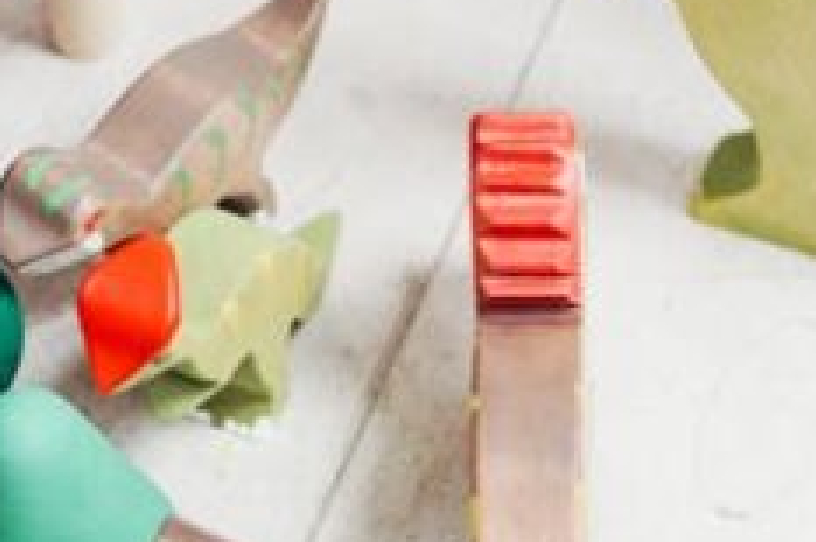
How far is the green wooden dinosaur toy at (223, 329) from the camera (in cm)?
95.7
